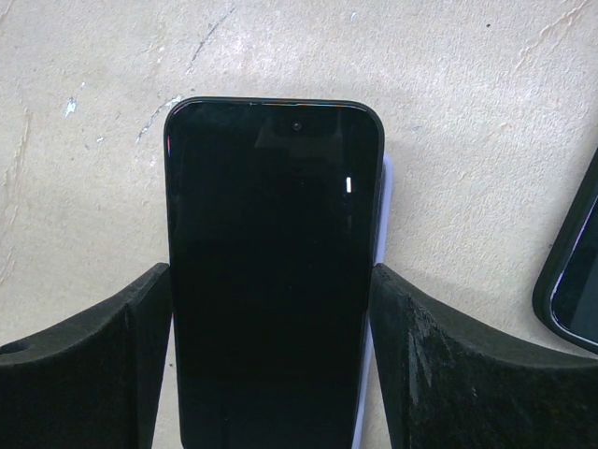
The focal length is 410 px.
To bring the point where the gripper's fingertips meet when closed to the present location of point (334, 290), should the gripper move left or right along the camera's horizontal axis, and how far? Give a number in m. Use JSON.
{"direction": "right", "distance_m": 0.022}

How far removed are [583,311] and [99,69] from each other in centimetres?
22.9

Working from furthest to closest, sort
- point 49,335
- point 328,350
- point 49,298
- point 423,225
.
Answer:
1. point 49,298
2. point 423,225
3. point 328,350
4. point 49,335

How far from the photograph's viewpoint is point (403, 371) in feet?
0.355

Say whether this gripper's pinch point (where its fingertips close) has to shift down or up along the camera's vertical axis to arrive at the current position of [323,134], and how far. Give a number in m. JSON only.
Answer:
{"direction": "up", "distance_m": 0.045}

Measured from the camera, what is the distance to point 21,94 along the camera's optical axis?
194 millimetres

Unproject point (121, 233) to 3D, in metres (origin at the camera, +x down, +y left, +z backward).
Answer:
(0.004, 0.084, -0.188)

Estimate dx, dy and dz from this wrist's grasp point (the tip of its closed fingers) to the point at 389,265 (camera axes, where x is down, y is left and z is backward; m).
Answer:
(-0.001, -0.048, -0.024)

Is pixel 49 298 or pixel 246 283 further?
pixel 49 298

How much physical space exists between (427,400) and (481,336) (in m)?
0.020

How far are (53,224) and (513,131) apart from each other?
212 millimetres

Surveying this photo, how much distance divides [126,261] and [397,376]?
5.30 inches

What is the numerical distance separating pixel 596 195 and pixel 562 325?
0.161 feet

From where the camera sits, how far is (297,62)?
177mm

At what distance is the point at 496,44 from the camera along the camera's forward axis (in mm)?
167

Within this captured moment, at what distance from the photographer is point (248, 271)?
138mm

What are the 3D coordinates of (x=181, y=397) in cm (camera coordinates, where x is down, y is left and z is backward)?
(6.7, 4.6, -15.4)

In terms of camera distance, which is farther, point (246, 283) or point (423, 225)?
point (423, 225)

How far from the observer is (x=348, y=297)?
0.465ft

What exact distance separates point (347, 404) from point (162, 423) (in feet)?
0.303

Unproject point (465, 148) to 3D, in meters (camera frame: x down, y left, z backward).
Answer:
(-0.031, -0.067, -0.169)

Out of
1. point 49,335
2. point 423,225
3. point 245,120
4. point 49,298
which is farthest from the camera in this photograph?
point 49,298

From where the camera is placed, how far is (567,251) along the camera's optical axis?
0.156m

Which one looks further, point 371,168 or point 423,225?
point 423,225

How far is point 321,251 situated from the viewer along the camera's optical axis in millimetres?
137

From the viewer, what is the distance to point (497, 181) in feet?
0.548

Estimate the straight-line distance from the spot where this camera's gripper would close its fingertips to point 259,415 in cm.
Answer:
5.7
